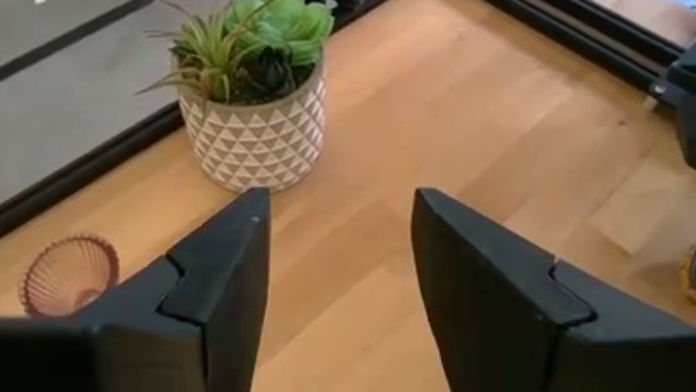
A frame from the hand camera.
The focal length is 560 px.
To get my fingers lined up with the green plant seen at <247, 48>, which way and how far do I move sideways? Left: 4.4cm.
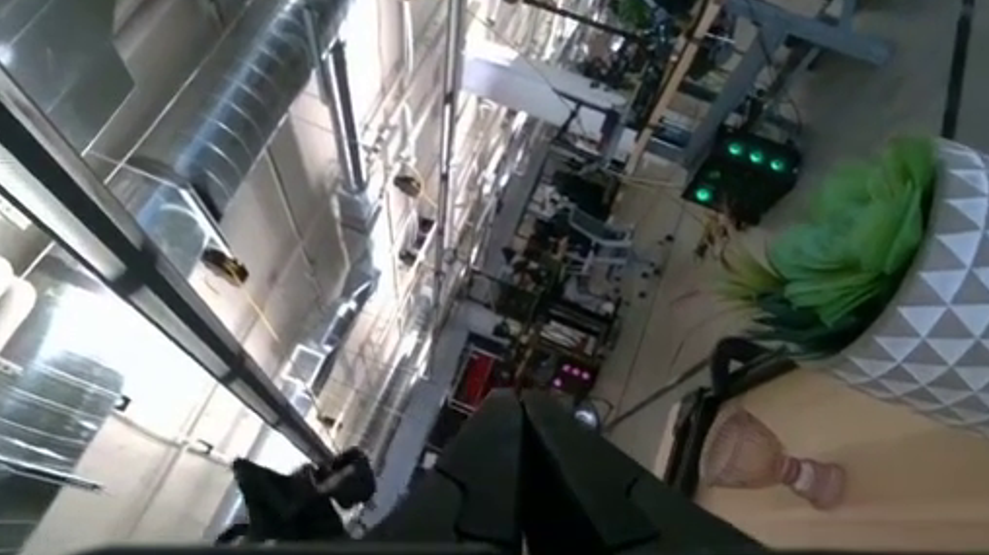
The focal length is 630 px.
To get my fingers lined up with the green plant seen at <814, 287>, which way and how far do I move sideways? Right: 15.5cm.
